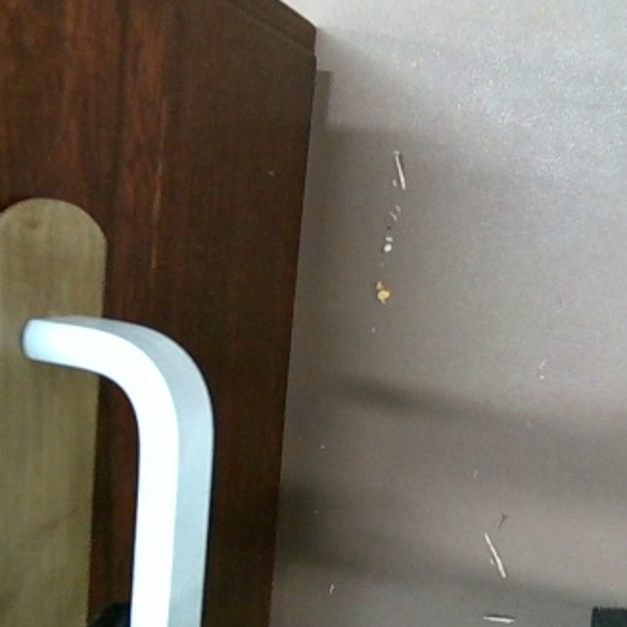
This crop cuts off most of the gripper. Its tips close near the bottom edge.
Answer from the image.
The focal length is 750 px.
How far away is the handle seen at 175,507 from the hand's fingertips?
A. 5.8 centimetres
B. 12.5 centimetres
A. 5.8 centimetres
